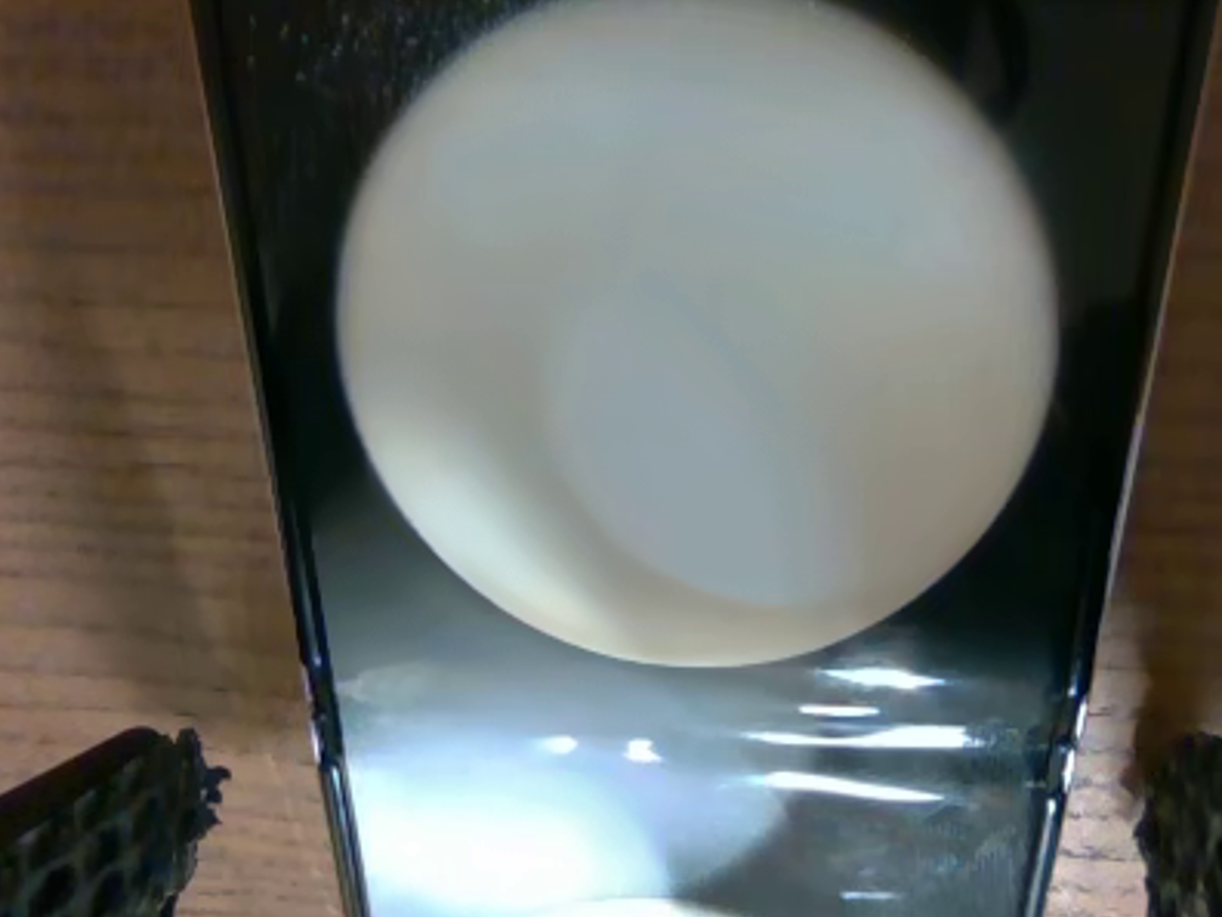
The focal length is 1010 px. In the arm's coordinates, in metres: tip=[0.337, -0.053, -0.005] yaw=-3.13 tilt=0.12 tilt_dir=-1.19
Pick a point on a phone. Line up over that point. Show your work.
Phone: at (698, 316)
Spot straight below the gripper: (663, 794)
Gap right in the image ~ 0.004 m
Gap up in the image ~ 0.047 m
Image right, in the arm's axes = (cos(yaw), sin(yaw)) = (cos(-3.13), sin(-3.13)) = (-1.000, -0.012)
Image up, in the arm's axes = (-sin(yaw), cos(yaw)) = (0.012, -1.000)
Move = gap right * image right + gap up * image up = 0.004 * (-1.000, -0.012) + 0.047 * (0.012, -1.000) = (-0.003, -0.047) m
Target = tip + move = (0.337, -0.053) + (-0.003, -0.047) = (0.334, -0.100) m
Length of the move = sqrt((-0.003)**2 + (-0.047)**2) = 0.047 m
Lined up before the move (within 0.02 m)? 0.047 >= 0.02, so no
